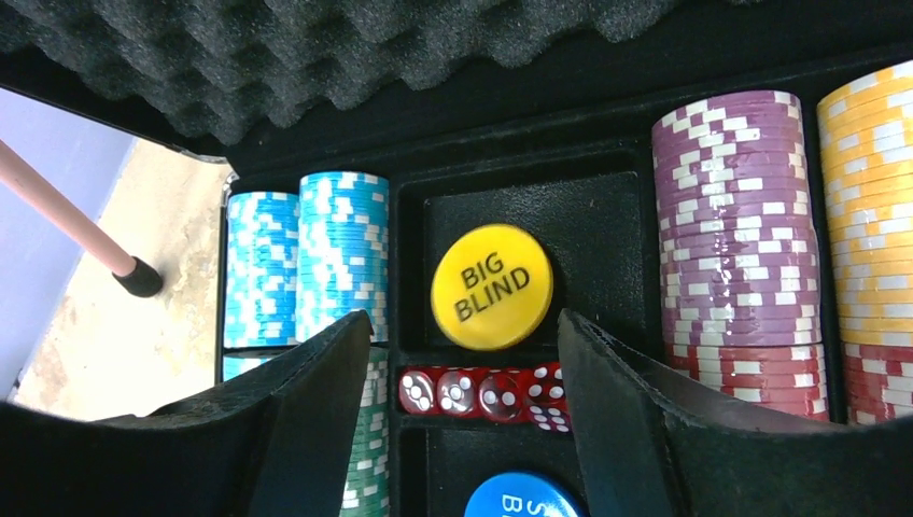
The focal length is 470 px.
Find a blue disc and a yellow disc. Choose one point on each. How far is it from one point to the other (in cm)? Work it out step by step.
Blue disc: pixel (518, 494), depth ≈ 17.5 cm
Yellow disc: pixel (492, 282), depth ≈ 18.2 cm
Offset across the image ≈ 8.0 cm
Depth offset = 18.2 - 17.5 = 0.7 cm
Total distance = √(offset across the image² + depth offset²) = √(8.0² + 0.7²) = 8.0 cm
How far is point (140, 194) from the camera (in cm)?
32.7
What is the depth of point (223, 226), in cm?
22.7
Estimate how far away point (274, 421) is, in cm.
7.5
